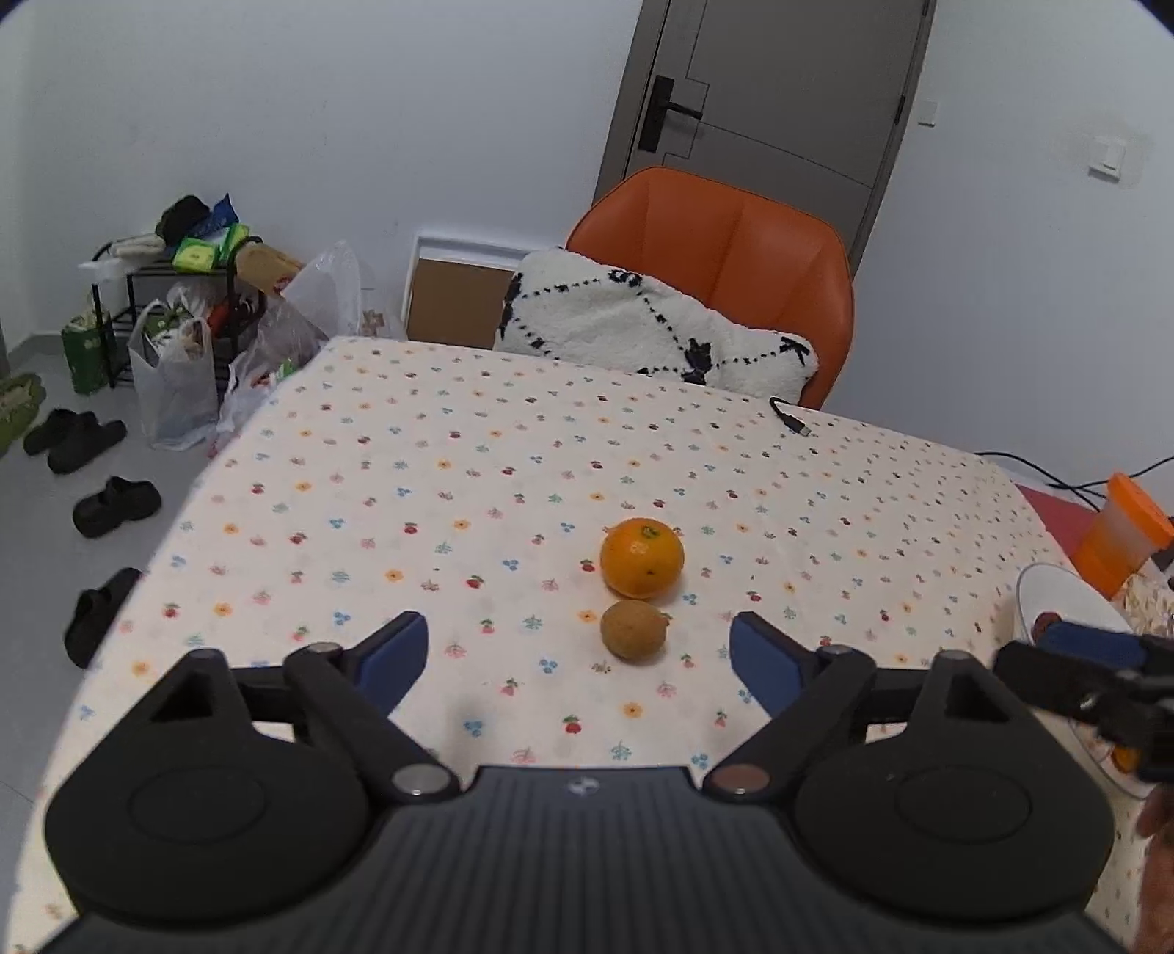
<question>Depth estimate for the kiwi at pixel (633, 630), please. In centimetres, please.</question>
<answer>20.8 centimetres</answer>
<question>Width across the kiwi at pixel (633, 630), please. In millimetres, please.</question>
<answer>27 millimetres</answer>
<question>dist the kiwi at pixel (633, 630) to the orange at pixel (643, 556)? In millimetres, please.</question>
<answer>34 millimetres</answer>
